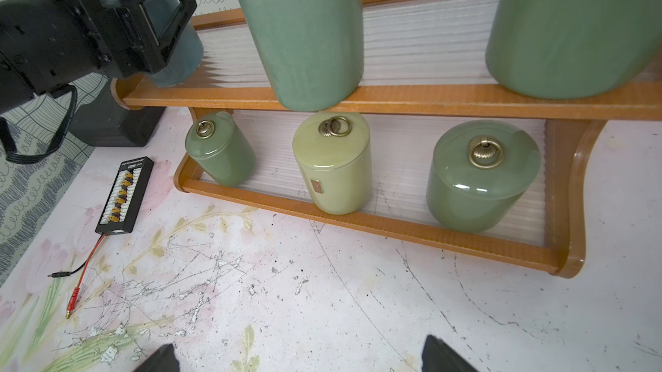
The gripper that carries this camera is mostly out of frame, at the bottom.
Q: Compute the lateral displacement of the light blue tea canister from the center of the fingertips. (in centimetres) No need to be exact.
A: Left: 13 centimetres.
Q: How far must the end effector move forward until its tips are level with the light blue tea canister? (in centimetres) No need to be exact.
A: 26 centimetres.
